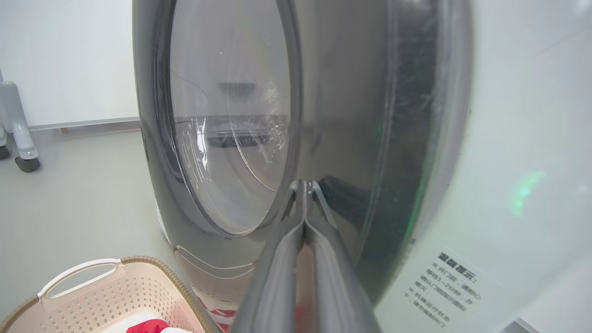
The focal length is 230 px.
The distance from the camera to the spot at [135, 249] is 55 cm.
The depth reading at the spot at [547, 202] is 8 cm.
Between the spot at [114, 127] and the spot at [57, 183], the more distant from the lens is the spot at [114, 127].
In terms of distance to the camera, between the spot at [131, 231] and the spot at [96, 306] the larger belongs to the spot at [131, 231].
